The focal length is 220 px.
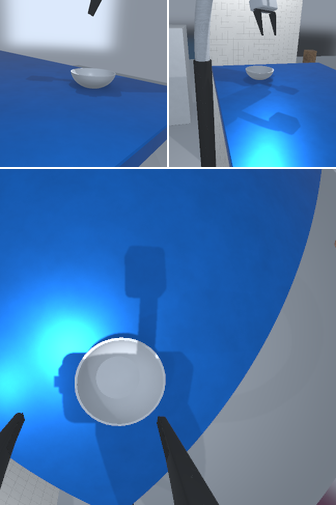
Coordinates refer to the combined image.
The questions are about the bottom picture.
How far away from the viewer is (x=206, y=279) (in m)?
0.332

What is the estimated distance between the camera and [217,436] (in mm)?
1487

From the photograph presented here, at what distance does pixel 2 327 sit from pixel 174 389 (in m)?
0.265

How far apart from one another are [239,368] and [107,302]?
24.2 cm

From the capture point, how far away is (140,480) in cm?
31.5

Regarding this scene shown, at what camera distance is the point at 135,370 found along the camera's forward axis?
0.972 feet

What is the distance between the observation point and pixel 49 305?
10.08 inches

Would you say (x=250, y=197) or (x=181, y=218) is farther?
(x=250, y=197)

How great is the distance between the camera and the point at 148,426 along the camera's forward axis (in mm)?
312

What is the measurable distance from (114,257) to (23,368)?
201 mm

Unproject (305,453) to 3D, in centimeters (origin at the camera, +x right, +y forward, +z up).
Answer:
(169.6, 198.3, -127.4)

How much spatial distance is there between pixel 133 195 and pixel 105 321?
0.202 meters

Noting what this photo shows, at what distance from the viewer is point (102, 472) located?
292 millimetres

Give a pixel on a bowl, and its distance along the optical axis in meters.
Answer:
[119, 382], 0.290 meters

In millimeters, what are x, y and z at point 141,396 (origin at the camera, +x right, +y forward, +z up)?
(-34, 293, -82)

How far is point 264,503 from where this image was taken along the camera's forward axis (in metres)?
1.845
